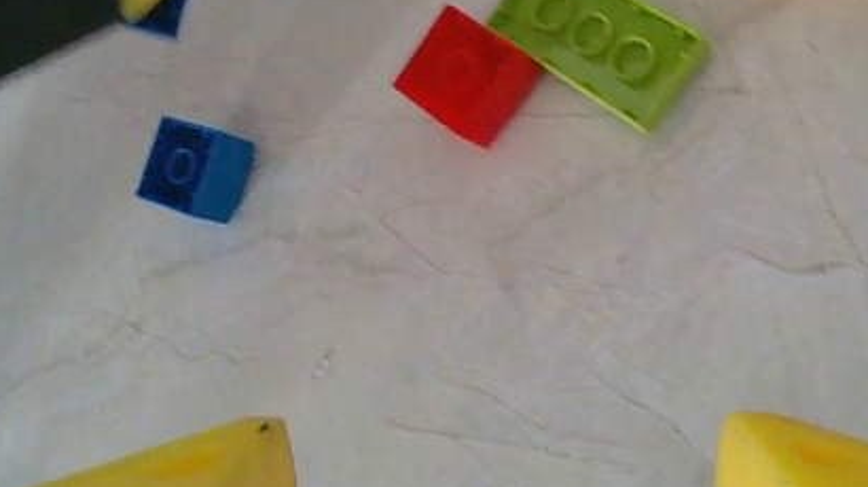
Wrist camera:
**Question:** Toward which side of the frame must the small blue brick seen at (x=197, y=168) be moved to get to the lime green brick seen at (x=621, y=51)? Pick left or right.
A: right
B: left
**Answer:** A

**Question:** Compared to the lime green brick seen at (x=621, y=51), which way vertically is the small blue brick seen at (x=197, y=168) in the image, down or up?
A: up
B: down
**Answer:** B

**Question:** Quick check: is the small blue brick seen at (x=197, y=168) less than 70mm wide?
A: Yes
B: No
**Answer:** A

